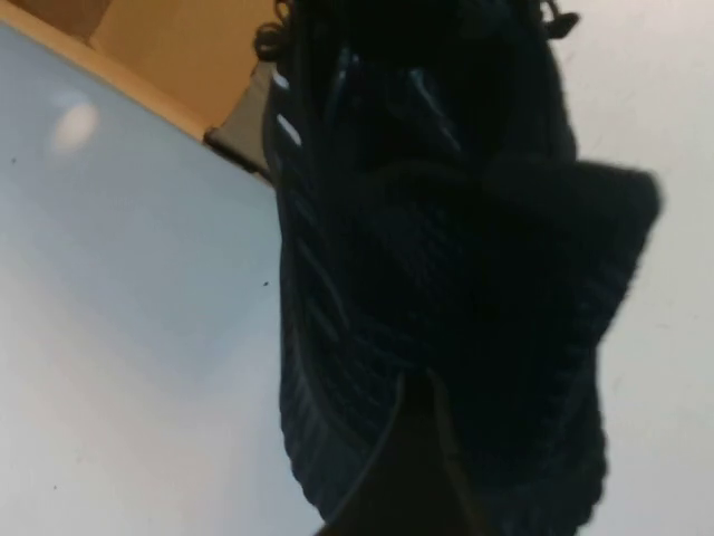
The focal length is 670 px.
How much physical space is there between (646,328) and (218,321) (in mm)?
261

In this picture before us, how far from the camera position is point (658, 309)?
37.5cm

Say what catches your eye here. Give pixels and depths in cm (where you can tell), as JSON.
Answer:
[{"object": "shoe", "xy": [424, 278]}, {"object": "box", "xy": [167, 55], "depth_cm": 47.5}]

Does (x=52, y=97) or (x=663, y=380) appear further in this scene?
(x=52, y=97)

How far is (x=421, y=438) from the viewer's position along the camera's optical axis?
0.290 ft

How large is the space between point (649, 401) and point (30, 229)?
428 mm

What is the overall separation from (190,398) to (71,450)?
3.84 inches

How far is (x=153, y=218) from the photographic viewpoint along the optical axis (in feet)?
1.538

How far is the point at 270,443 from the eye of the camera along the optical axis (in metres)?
0.431

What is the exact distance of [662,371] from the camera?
371 millimetres

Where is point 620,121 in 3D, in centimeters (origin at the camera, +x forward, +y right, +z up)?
(38.9, 15.2, 9.2)

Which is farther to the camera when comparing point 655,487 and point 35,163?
point 35,163

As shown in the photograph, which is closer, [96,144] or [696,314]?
[696,314]

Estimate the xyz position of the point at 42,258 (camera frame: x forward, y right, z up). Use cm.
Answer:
(49.2, -22.3, 1.8)

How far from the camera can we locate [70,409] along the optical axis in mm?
475

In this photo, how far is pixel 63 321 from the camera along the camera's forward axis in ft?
1.582

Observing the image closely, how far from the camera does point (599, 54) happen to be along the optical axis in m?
0.396

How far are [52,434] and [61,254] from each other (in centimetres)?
12.7
